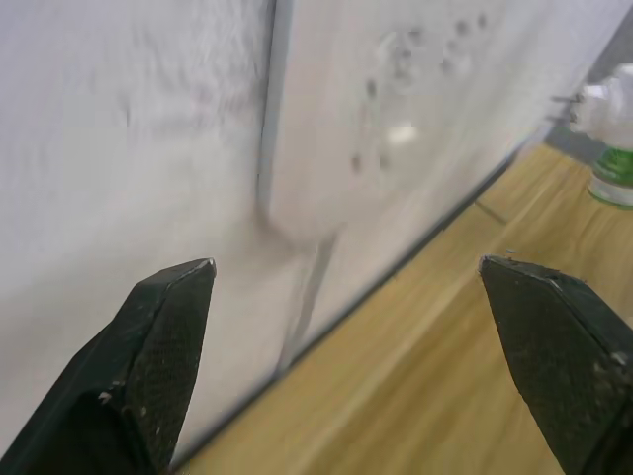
The range from the camera to the spot at pixel x=413, y=274 is 373 mm.
In camera coordinates, the spot at pixel x=553, y=386 has a depth of 72 mm.
The camera depth at the spot at pixel x=117, y=140 is 109 mm.
The camera is separated from the spot at pixel x=169, y=399 by 71 mm.
Of the pair the spot at pixel x=98, y=396 and the spot at pixel x=355, y=429, the one farther out is the spot at pixel x=355, y=429.
Measured from the camera, the spot at pixel x=572, y=350 is 67 mm away.
